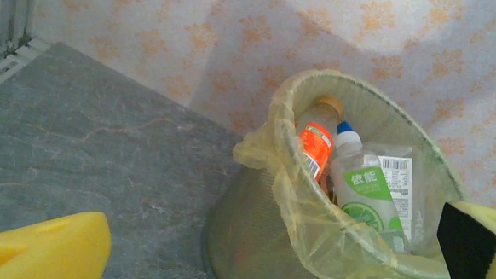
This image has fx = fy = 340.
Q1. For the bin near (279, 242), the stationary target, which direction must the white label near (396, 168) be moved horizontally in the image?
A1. left

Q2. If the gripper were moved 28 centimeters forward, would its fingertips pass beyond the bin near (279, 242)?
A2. yes

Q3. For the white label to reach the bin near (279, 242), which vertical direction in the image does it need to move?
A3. down

